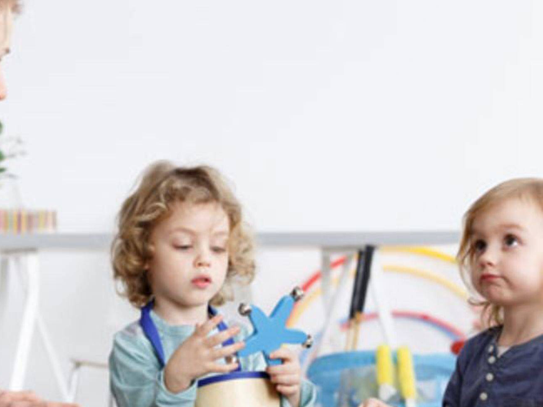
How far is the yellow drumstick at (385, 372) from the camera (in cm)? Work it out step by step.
Edges: (384, 345), (387, 399)
Real size ≈ 12.5 cm
Size in the image = sqrt((387 - 384)^2 + (399 - 345)^2) = 54 px
Focal length ≈ 1130 px
Depth = focal length * real size / size in the image = 1130 * 12.5 / 54 = 261.6 cm
